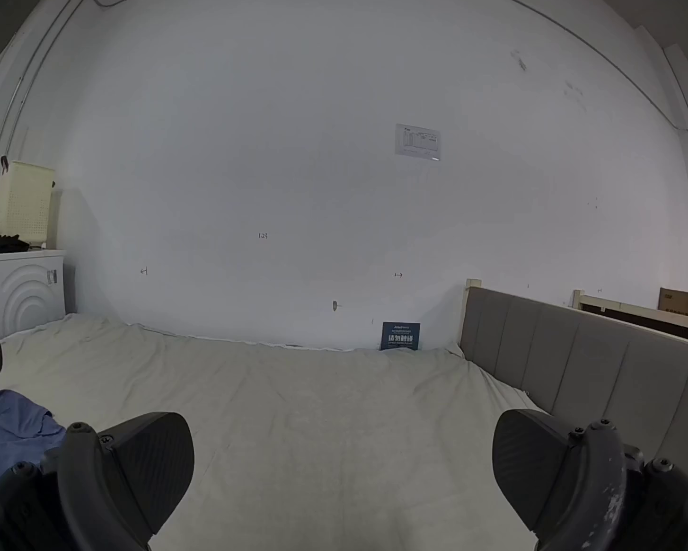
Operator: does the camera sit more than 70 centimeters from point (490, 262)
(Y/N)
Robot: Y.
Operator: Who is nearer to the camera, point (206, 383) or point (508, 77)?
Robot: Point (206, 383).
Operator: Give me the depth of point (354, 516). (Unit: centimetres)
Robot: 30.2 centimeters.
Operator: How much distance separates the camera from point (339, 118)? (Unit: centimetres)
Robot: 111.5 centimeters.
